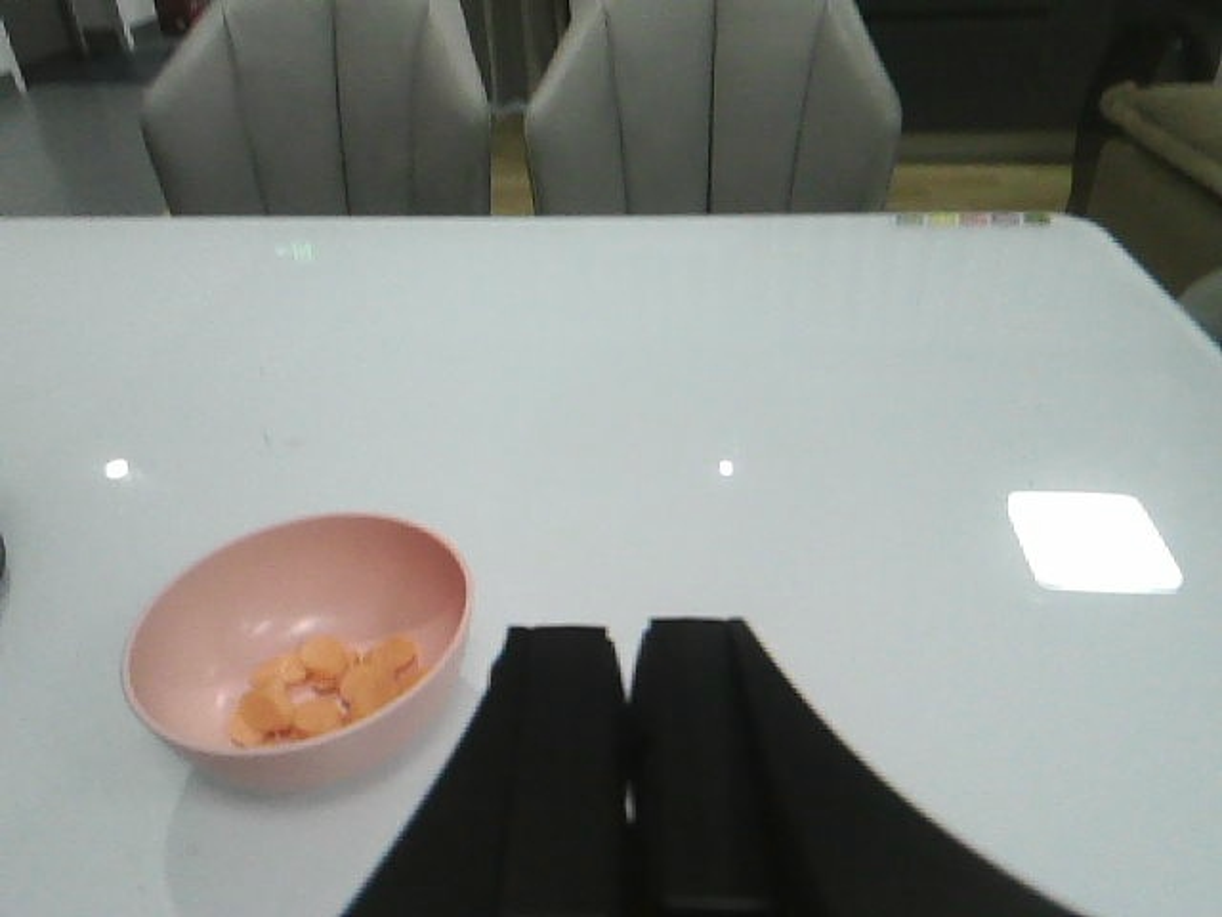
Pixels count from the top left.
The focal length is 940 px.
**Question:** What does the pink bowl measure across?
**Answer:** 131 mm

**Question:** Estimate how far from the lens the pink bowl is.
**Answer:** 430 mm

